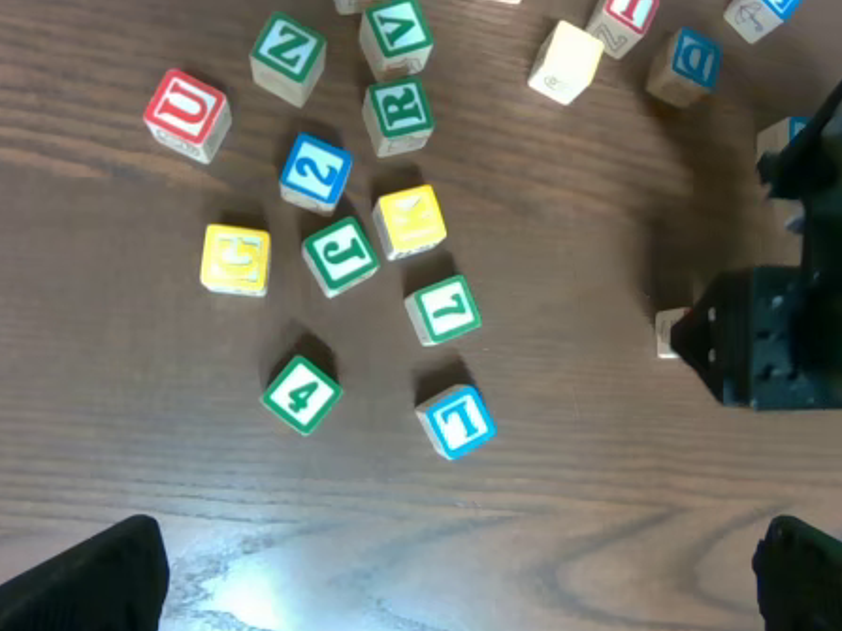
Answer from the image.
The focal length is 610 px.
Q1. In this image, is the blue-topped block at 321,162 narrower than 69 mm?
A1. yes

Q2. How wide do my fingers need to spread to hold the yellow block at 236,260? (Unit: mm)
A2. 30 mm or so.

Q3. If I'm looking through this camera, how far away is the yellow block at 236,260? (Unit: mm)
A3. Maybe 302 mm.

